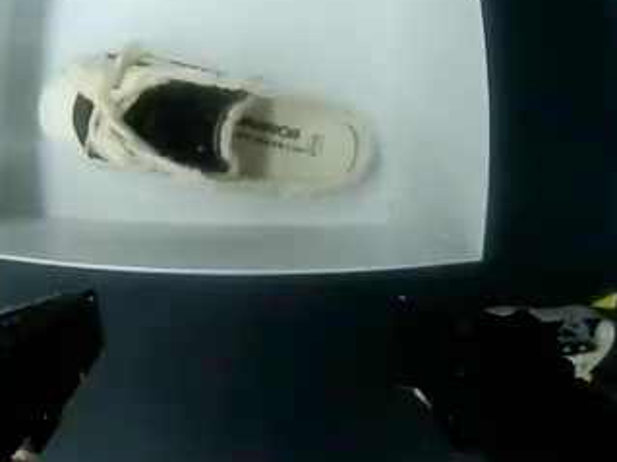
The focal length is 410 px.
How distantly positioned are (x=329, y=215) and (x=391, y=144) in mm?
83

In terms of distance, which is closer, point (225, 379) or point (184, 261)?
point (184, 261)

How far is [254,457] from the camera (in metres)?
0.396

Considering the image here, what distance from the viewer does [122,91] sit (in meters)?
0.241

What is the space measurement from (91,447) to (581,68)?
70.2 cm

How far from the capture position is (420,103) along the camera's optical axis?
302mm

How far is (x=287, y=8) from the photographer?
314 millimetres

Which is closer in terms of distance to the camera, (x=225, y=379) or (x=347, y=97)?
(x=347, y=97)

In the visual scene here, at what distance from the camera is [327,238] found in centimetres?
29.8

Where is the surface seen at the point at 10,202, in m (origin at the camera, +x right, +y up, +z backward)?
(-0.273, 0.016, -0.306)

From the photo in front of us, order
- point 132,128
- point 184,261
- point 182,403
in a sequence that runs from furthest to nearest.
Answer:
point 182,403 → point 132,128 → point 184,261

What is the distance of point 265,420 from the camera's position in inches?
15.25

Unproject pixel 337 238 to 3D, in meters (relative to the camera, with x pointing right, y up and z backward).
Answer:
(0.021, -0.006, -0.300)

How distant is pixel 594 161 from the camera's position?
0.399 m

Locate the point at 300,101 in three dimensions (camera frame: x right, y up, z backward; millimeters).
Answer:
(-5, 101, -311)

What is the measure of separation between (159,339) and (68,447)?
0.673 ft

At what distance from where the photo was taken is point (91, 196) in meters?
0.319

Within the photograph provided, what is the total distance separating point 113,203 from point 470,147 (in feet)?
0.931

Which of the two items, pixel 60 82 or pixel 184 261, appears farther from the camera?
pixel 60 82

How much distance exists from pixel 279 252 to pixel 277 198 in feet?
0.313

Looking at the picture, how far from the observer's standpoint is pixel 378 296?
37.7 centimetres

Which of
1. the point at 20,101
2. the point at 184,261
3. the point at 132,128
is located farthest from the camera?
the point at 20,101

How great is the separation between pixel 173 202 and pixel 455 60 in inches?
9.74
